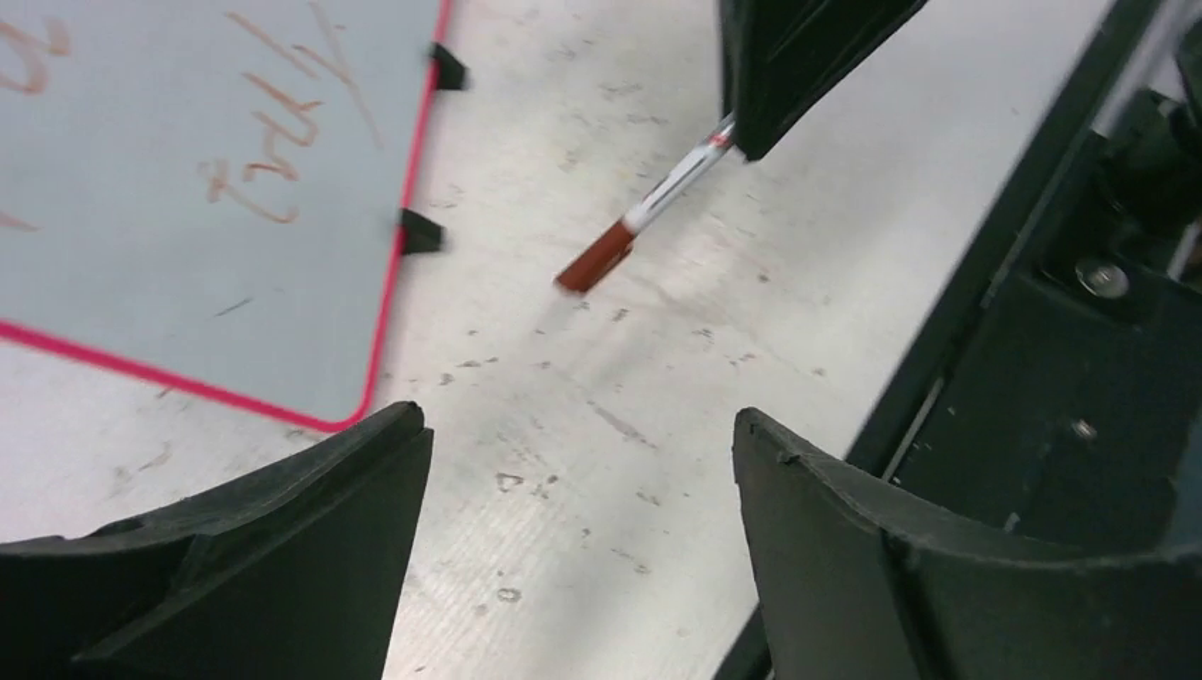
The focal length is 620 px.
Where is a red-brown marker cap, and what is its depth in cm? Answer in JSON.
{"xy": [611, 247], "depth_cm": 25.9}
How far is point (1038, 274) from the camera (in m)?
0.395
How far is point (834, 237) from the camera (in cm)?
40.7
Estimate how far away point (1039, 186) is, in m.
0.425
